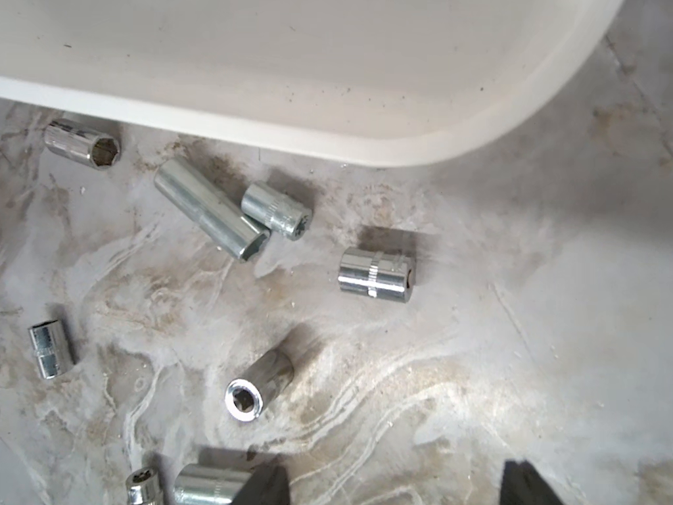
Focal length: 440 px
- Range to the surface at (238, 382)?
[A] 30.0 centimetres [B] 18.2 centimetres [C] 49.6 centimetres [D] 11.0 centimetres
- B
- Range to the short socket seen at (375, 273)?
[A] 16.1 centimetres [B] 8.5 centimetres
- A
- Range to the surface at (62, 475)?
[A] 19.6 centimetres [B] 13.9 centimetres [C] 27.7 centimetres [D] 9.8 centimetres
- C
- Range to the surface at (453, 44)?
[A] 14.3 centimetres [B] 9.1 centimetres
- A
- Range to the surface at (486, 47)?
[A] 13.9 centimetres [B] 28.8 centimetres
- A
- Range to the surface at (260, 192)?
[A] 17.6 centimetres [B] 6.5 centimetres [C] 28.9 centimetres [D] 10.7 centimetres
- A
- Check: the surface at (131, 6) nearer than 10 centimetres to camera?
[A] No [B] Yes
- A
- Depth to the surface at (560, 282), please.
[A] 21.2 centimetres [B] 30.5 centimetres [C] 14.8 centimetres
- C
